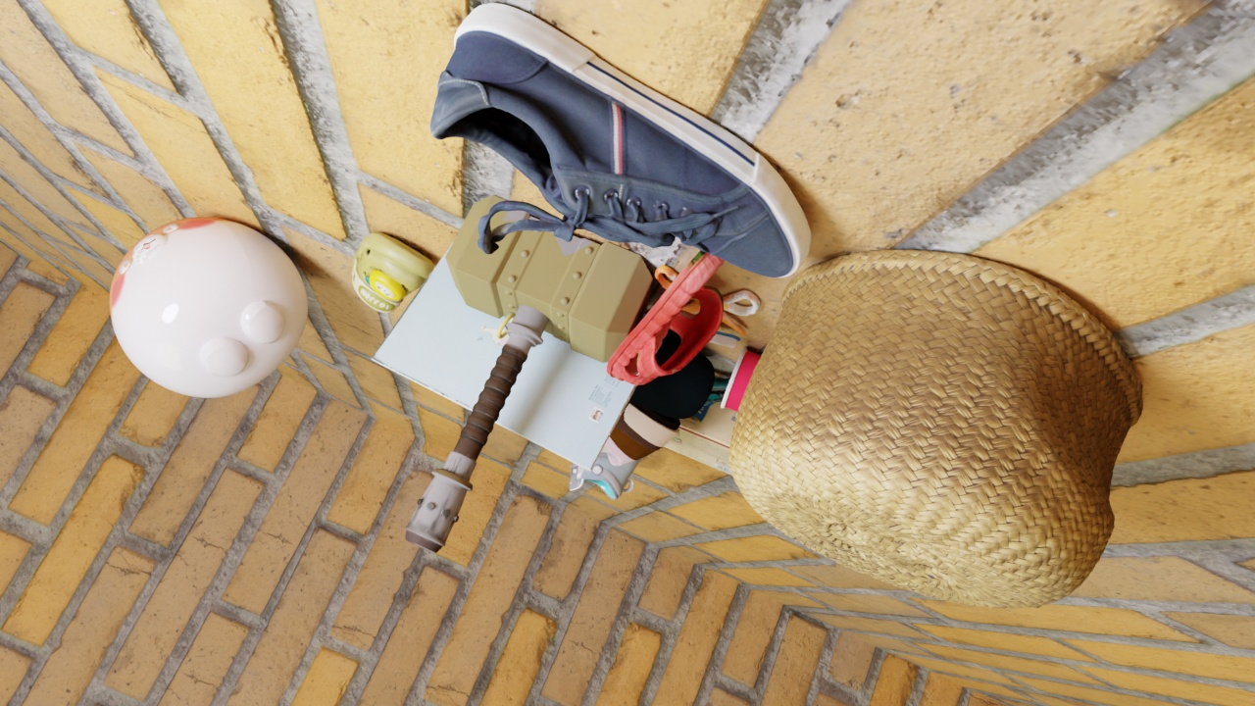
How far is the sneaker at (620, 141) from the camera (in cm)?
62.9
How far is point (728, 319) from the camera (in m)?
0.87
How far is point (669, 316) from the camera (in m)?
0.78
